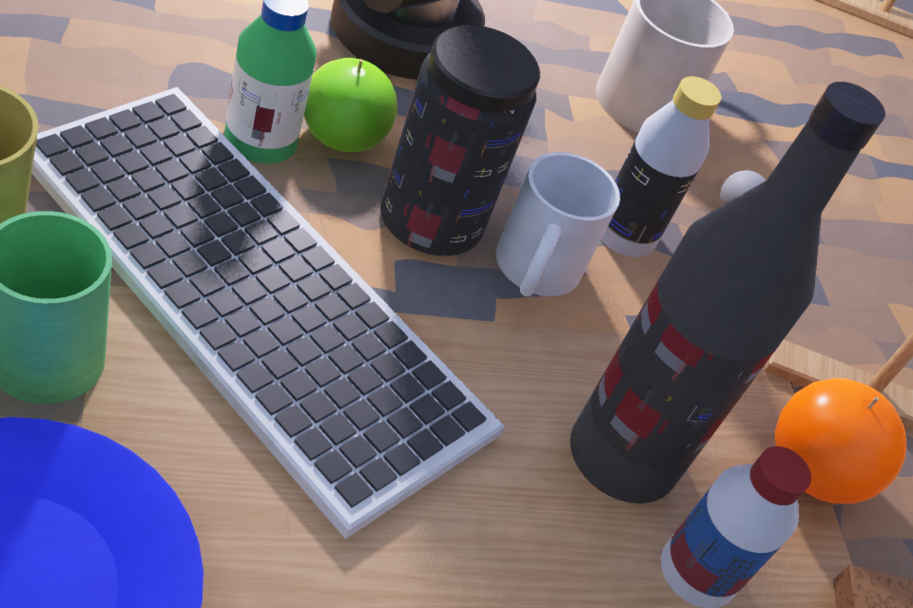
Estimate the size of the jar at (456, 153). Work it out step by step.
Real size ≈ 16.1 cm
Opposite edges: (427, 252), (494, 29)
Size in the image = √((494 - 427)² + (252 - 29)²) = 233 px
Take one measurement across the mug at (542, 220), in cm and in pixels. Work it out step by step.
Real size ≈ 6.4 cm
Opposite edges: (513, 206), (597, 247)
Size in the image = √((597 - 513)² + (247 - 206)²) = 93 px
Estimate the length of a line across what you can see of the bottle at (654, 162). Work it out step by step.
Real size ≈ 4.9 cm
Opposite edges: (630, 150), (692, 181)
Size in the image = √((692 - 630)² + (181 - 150)²) = 69 px
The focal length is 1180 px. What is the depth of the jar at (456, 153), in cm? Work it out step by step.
Distance = focal length × real size / size in the image = 1180 × 16.1 / 233 = 81.5 cm
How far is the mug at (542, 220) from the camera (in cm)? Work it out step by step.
Distance = focal length × real size / size in the image = 1180 × 6.4 / 93 = 81.2 cm
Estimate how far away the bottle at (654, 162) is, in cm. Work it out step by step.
Distance = focal length × real size / size in the image = 1180 × 4.9 / 69 = 83.8 cm
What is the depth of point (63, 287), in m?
0.703
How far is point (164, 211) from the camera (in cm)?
78.3
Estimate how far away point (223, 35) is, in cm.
94.3
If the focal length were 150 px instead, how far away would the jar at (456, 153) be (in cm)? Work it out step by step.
Distance = focal length × real size / size in the image = 150 × 16.1 / 233 = 10.4 cm
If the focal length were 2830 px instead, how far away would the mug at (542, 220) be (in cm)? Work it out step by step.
Distance = focal length × real size / size in the image = 2830 × 6.4 / 93 = 194.8 cm
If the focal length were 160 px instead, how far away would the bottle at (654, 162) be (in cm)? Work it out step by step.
Distance = focal length × real size / size in the image = 160 × 4.9 / 69 = 11.4 cm
